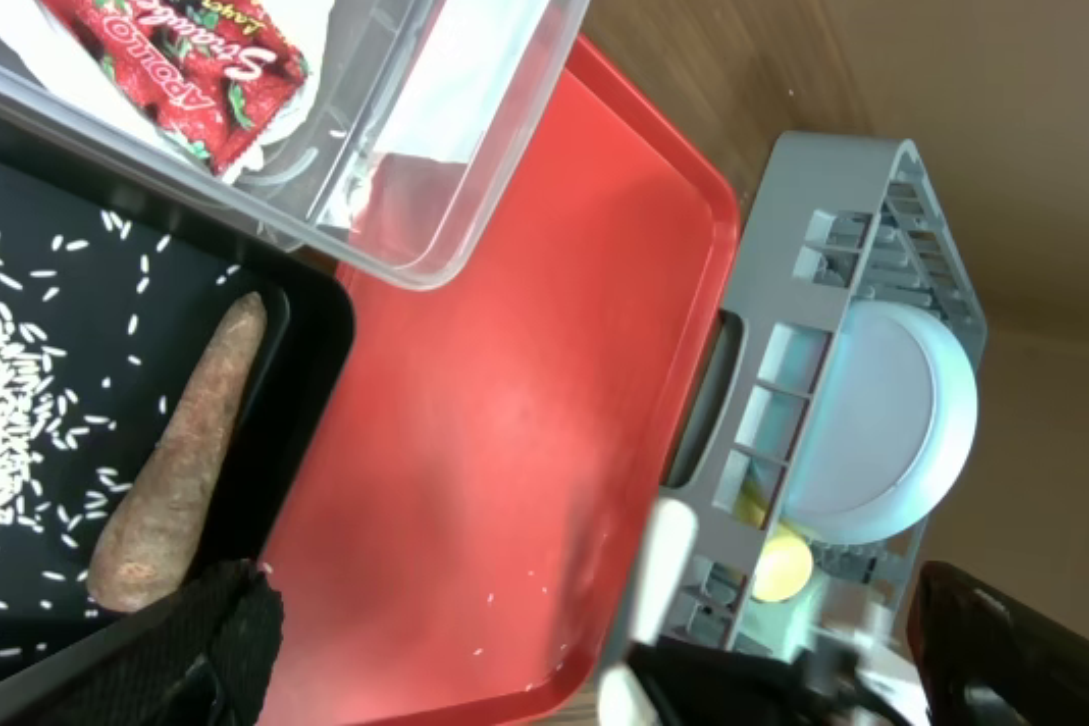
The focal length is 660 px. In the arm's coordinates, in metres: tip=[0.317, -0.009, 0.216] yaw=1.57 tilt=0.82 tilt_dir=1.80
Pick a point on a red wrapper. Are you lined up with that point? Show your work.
Red wrapper: at (192, 52)
Going straight down, the gripper lands at: (152, 326)
Error right in the picture ≈ 0.019 m
Error up in the picture ≈ 0.094 m
Picture right, in the arm's axes = (cos(yaw), sin(yaw)) = (cos(1.57), sin(1.57)) = (0.001, 1.000)
Picture up, in the arm's axes = (-sin(yaw), cos(yaw)) = (-1.000, 0.001)
Move = error right × picture right + error up × picture up = 0.019 × (0.001, 1.000) + 0.094 × (-1.000, 0.001) = (-0.094, 0.019) m
Target = tip + move = (0.317, -0.009) + (-0.094, 0.019) = (0.223, 0.010) m
Length of the move = √((-0.094)² + 0.019²) = 0.096 m
Lined up (within 0.02 m)? 0.096 ≥ 0.02, so no
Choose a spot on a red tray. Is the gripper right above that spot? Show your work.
Red tray: at (451, 555)
Going straight down, the gripper lands at: (152, 326)
Error right in the picture ≈ 0.127 m
Error up in the picture ≈ -0.159 m
Picture right, in the arm's axes = (cos(yaw), sin(yaw)) = (cos(1.57), sin(1.57)) = (0.001, 1.000)
Picture up, in the arm's axes = (-sin(yaw), cos(yaw)) = (-1.000, 0.001)
Move = error right × picture right + error up × picture up = 0.127 × (0.001, 1.000) + (-0.159) × (-1.000, 0.001) = (0.159, 0.127) m
Target = tip + move = (0.317, -0.009) + (0.159, 0.127) = (0.476, 0.118) m
Length of the move = √(0.159² + 0.127²) = 0.203 m
Lined up (within 0.02 m)? 0.203 ≥ 0.02, so no
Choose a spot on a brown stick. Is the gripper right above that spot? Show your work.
Brown stick: at (147, 545)
Going straight down, the gripper lands at: (152, 326)
Error right in the picture ≈ -0.020 m
Error up in the picture ≈ -0.074 m
Picture right, in the arm's axes = (cos(yaw), sin(yaw)) = (cos(1.57), sin(1.57)) = (0.001, 1.000)
Picture up, in the arm's axes = (-sin(yaw), cos(yaw)) = (-1.000, 0.001)
Move = error right × picture right + error up × picture up = -0.020 × (0.001, 1.000) + (-0.074) × (-1.000, 0.001) = (0.074, -0.020) m
Target = tip + move = (0.317, -0.009) + (0.074, -0.020) = (0.391, -0.029) m
Length of the move = √(0.074² + (-0.020)²) = 0.077 m
Lined up (within 0.02 m)? 0.077 ≥ 0.02, so no
